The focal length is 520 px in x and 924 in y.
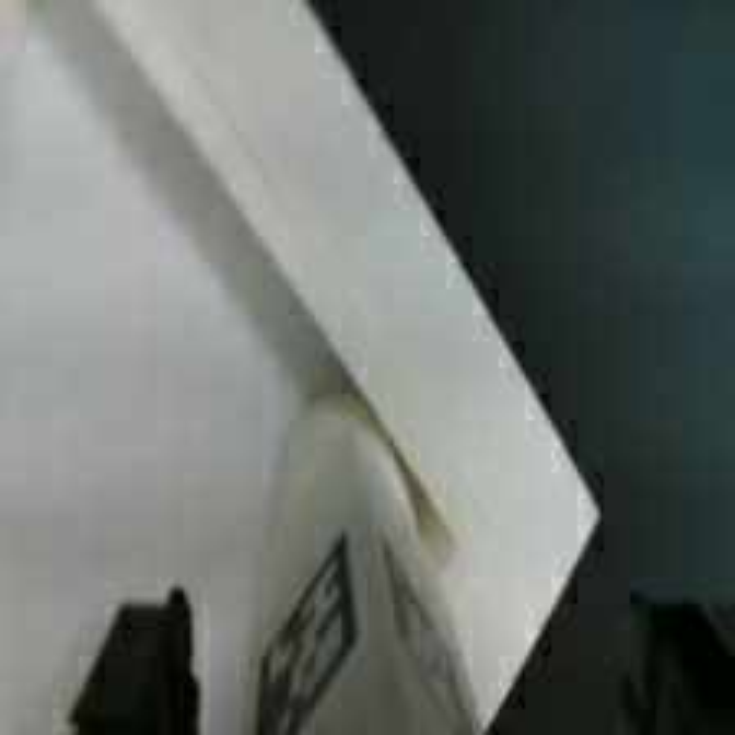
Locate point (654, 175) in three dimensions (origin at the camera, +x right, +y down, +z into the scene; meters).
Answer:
(0.080, -0.030, 0.148)

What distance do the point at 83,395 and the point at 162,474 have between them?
2.2 cm

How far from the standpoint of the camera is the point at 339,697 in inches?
2.76

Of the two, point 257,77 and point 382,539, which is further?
point 257,77

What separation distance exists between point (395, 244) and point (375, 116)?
0.033 metres

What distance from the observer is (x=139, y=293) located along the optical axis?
0.420 feet

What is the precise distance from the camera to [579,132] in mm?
143

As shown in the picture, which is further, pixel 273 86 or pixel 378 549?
pixel 273 86

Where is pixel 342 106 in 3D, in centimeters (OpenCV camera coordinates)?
(-0.6, -2.9, 10.5)

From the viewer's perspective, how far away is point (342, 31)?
131 mm

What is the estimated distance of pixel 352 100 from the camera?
0.105m

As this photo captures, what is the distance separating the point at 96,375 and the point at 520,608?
0.109m

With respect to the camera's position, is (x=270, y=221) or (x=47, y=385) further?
(x=47, y=385)

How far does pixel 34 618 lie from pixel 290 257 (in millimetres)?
90

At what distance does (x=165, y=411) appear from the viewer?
13.2 cm

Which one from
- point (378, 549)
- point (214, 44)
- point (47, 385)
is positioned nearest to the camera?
point (378, 549)

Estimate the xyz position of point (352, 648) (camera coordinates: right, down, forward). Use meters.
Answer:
(-0.003, 0.022, 0.069)

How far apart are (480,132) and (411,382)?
0.160 ft

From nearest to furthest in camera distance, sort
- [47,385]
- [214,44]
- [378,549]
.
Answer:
1. [378,549]
2. [214,44]
3. [47,385]

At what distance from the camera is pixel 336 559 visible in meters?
0.077

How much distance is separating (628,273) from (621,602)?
0.193ft

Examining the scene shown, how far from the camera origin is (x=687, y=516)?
16.4cm

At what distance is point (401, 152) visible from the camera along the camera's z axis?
0.137 meters
